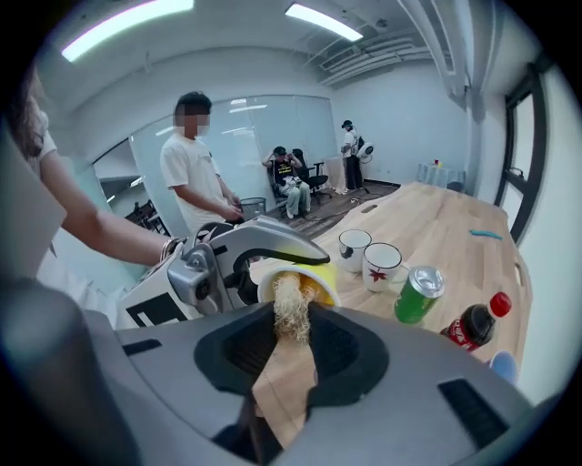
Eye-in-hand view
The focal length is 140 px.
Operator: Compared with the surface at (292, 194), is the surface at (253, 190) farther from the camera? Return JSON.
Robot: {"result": true}
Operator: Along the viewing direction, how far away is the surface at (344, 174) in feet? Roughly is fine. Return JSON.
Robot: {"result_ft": 9}
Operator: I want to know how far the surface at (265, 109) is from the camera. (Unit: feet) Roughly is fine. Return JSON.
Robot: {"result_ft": 7}
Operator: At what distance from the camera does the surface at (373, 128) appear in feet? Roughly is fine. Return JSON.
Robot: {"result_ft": 8}
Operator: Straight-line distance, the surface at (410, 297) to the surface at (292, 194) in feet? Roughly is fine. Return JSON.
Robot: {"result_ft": 7}
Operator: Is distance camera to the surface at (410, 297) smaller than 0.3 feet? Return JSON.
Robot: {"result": false}
